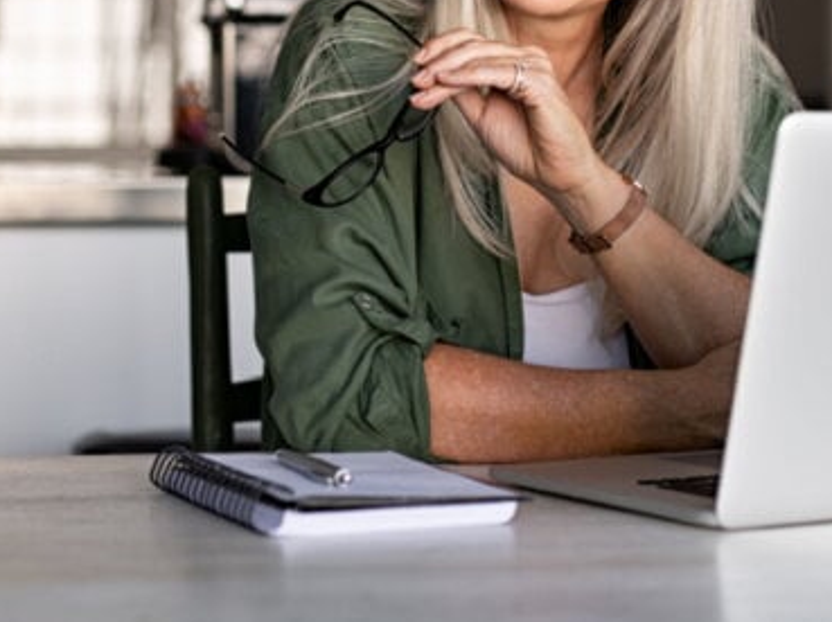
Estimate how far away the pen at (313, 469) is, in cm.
130.7
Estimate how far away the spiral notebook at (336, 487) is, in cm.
126.1
